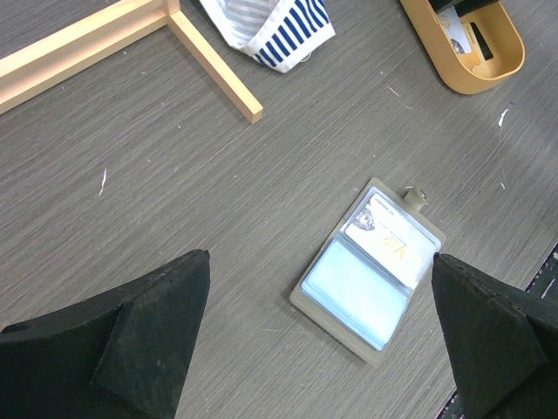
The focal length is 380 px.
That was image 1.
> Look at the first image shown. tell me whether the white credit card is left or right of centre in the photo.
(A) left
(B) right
(B)
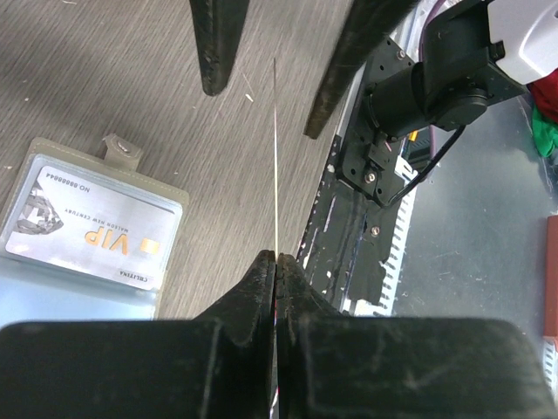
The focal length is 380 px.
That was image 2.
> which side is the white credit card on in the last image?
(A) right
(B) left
(B)
